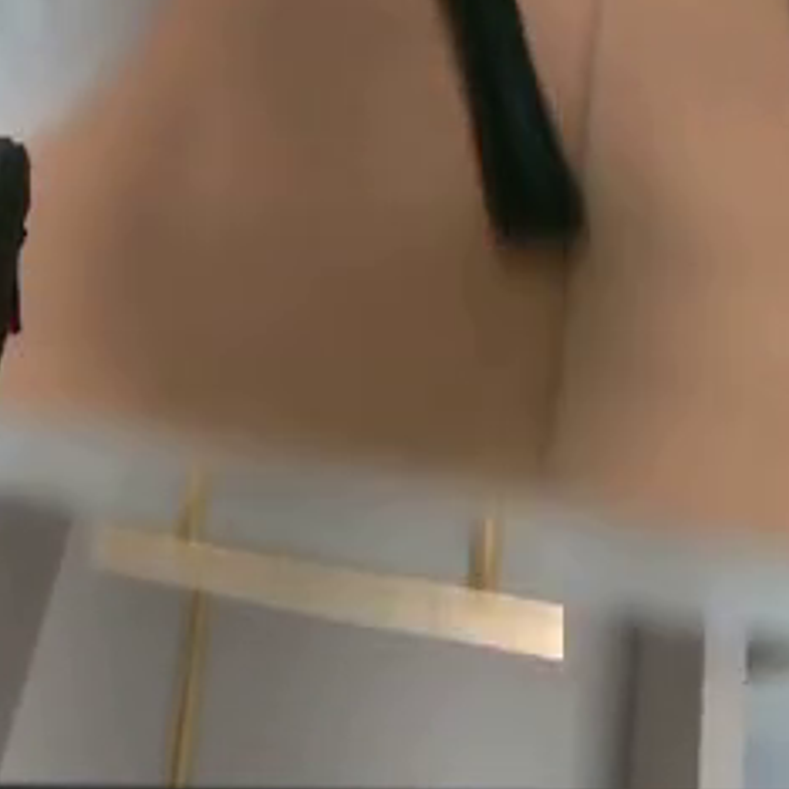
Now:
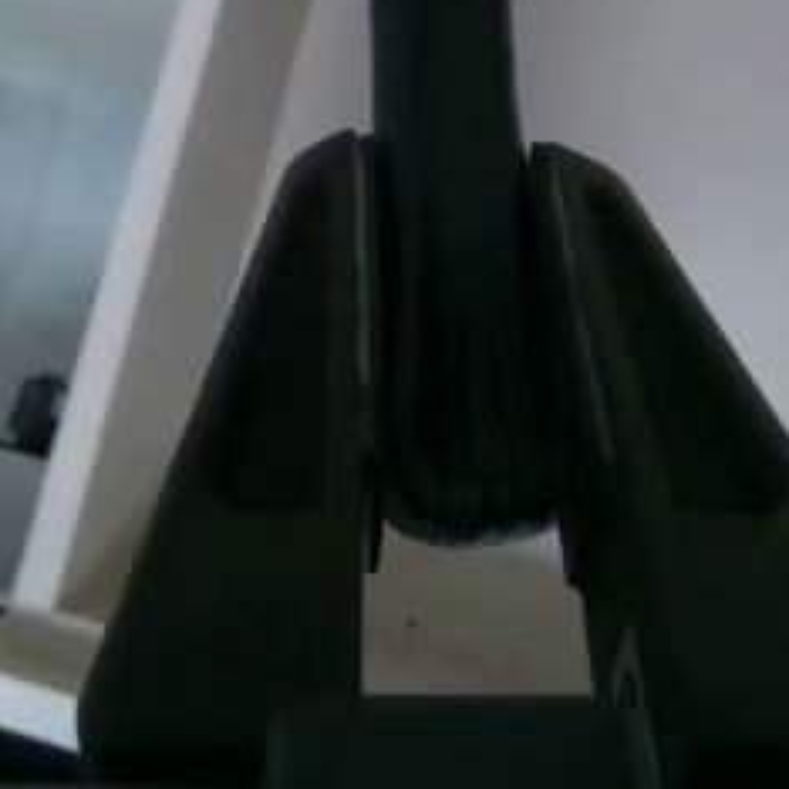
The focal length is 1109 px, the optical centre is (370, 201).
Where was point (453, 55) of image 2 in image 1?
moved
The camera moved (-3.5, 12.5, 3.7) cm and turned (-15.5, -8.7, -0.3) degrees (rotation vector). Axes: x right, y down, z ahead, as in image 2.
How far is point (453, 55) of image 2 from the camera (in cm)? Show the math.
In image 1: it moved, so can't triangulate
Estimated depth ≈ 11.5 cm
